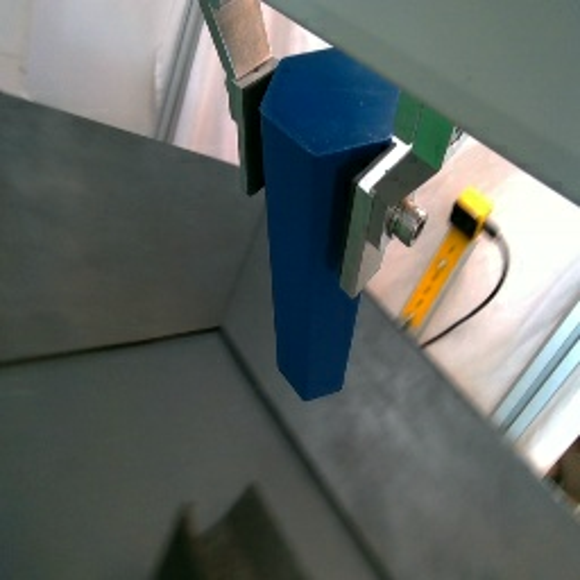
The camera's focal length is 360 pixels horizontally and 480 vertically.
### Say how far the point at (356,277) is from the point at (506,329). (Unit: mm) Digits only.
514

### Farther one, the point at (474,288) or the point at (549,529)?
point at (474,288)

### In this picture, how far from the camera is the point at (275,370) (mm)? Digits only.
525

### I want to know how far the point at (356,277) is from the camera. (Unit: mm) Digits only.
124

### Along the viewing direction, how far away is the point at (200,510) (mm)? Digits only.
360

